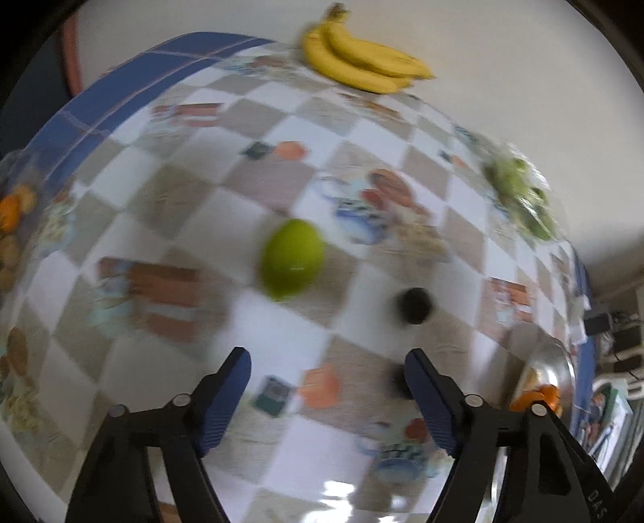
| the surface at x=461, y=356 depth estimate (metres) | 0.194 |
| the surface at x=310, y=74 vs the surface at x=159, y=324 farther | surface at x=310, y=74 |
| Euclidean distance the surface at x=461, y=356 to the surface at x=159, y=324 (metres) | 0.245 |
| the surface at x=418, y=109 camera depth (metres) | 0.318 |
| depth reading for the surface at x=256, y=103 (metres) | 0.219 |
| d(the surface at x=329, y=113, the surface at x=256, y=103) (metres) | 0.087 |
